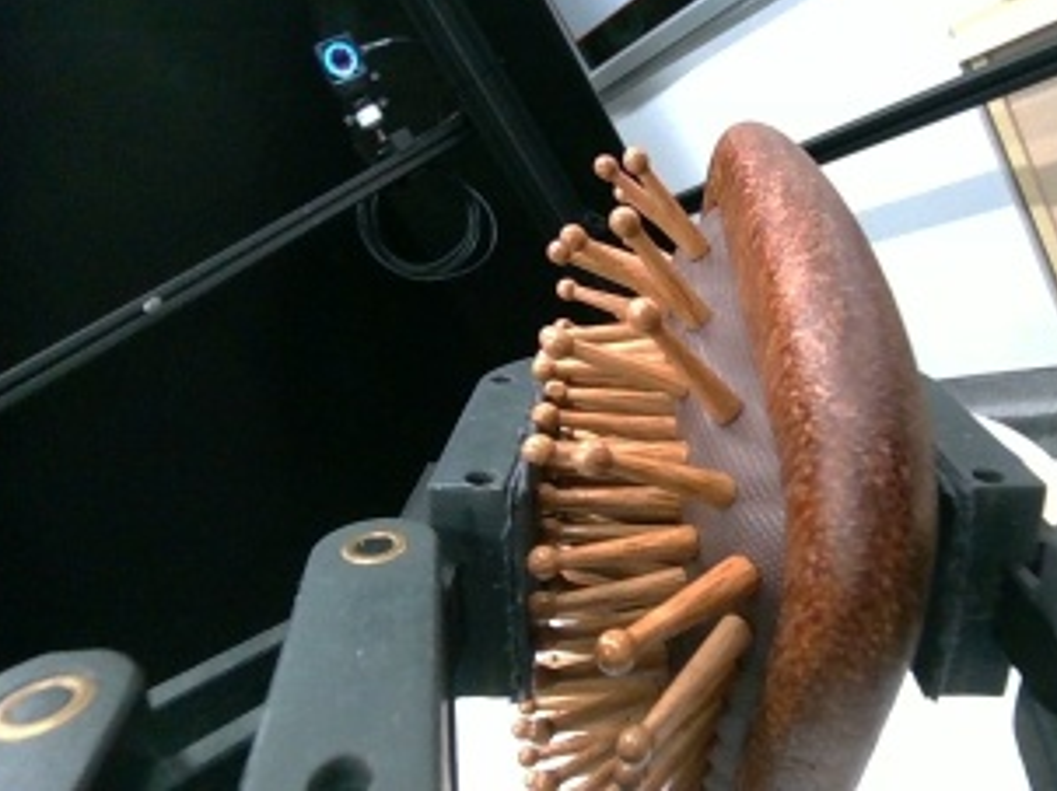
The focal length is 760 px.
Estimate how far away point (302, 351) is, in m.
1.305
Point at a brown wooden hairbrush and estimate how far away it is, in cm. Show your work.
Pixel: (729, 561)
Endpoints: (523, 453), (929, 458)
Apparent span = sqrt((929 - 523)^2 + (458 - 453)^2) = 406 px
Actual span ≈ 4.4 cm
Distance from the camera = focal length * actual span / apparent span = 760 * 4.4 / 406 = 8.2 cm
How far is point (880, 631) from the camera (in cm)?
6.5
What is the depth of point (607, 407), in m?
0.108
